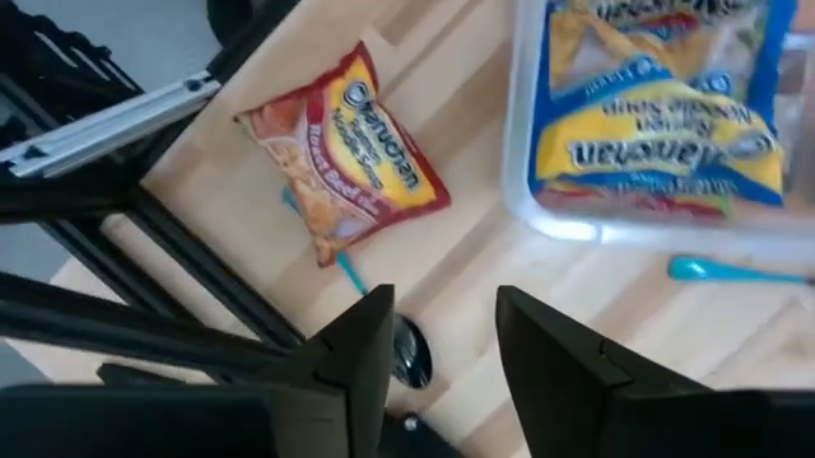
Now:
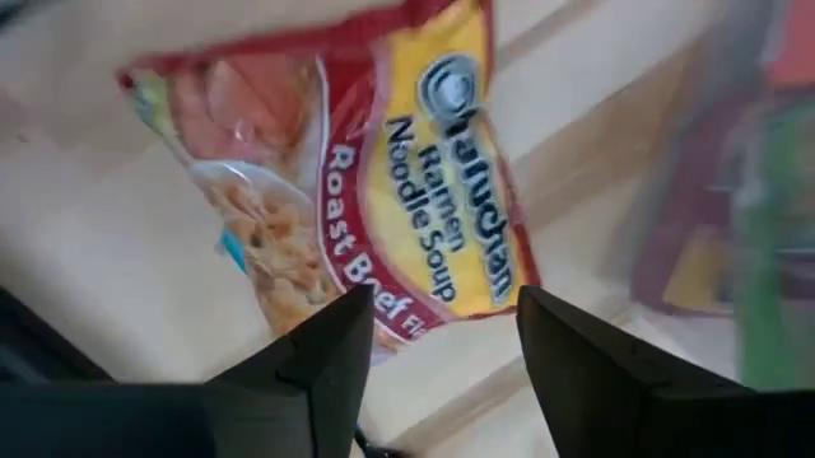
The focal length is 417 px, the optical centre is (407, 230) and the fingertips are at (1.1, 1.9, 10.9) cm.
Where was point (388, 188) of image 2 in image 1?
[338, 139]
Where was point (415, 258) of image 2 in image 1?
[357, 169]
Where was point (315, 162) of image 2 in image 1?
[303, 132]
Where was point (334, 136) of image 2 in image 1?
[309, 121]
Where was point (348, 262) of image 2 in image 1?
[326, 173]
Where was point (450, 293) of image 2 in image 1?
[380, 185]
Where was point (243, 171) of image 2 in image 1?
[277, 139]
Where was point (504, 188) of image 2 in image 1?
[397, 134]
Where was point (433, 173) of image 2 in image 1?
[358, 130]
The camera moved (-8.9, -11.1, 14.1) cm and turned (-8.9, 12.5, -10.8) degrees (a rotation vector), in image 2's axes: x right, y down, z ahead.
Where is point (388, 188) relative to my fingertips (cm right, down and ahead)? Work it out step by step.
Match in image 1: (338, 139)
Lens distortion: small
With the camera's turn undone = (338, 139) rotated by (8.9, -12.5, 10.8) degrees = (261, 38)
Shift in y = 38 - 188 = -150 px
Pixels from centre = 38 - 230 = -192 px
Depth = (focal length * move down - pixels from centre * move ahead) / shift = (417 * (-11.1) - (-192) * 14.1) / (-150) = (-4628.7 - (-2707.2)) / (-150) = -1921.5 / (-150) = 12.8 cm
Right of the camera = (x - centre x) * depth / focal length = (388 - 407) * 12.8 / 417 = -0.6 cm
Down from the camera = (y - centre y) * depth / focal length = (188 - 230) * 12.8 / 417 = -1.3 cm
From the fingertips = (right, down, depth) - fingertips = (-0.6, -1.3, 12.8) - (1.1, 1.9, 10.9) = (-1.7, -3.2, 1.9) cm
Between the fingers? no
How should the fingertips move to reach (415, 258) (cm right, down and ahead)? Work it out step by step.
Match in image 1: (357, 169)
Lens distortion: small
With the camera's turn undone = (357, 169) rotated by (8.9, -12.5, 10.8) degrees = (277, 78)
Shift in y = 78 - 258 = -180 px
Pixels from centre = 78 - 230 = -152 px
Depth = (focal length * move down - pixels from centre * move ahead) / shift = (417 * (-11.1) - (-152) * 14.1) / (-180) = (-4628.7 - (-2143.2)) / (-180) = -2485.5 / (-180) = 13.8 cm
Right of the camera = (x - centre x) * depth / focal length = (415 - 407) * 13.8 / 417 = 0.3 cm
Down from the camera = (y - centre y) * depth / focal length = (258 - 230) * 13.8 / 417 = 0.9 cm
From the fingertips = (right, down, depth) - fingertips = (0.3, 0.9, 13.8) - (1.1, 1.9, 10.9) = (-0.8, -1.0, 2.9) cm
Between the fingers? no
